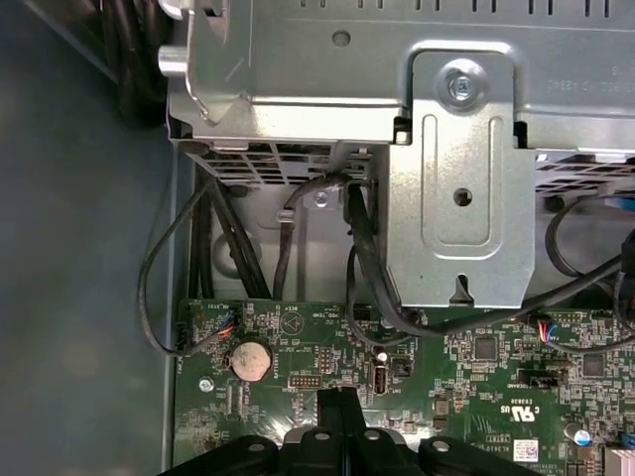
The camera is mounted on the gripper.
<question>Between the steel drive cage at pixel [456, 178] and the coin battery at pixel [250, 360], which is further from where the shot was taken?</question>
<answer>the coin battery</answer>
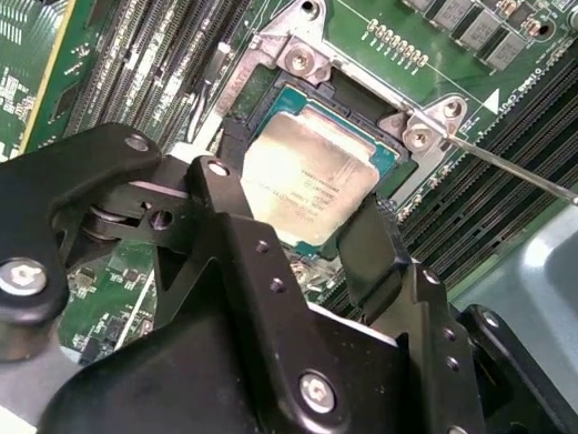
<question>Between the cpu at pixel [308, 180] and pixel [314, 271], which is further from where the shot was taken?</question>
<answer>pixel [314, 271]</answer>
